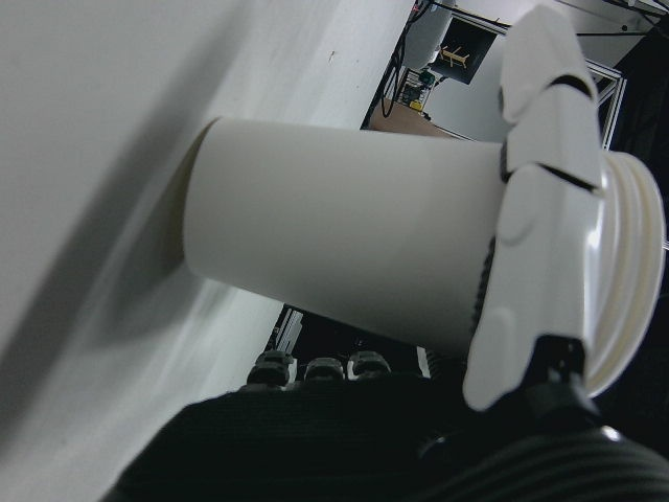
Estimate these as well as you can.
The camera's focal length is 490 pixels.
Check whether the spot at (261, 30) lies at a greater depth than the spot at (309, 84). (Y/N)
N
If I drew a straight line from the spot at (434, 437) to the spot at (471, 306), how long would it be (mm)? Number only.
42
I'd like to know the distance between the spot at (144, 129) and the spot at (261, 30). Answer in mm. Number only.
69
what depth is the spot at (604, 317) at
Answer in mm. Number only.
105
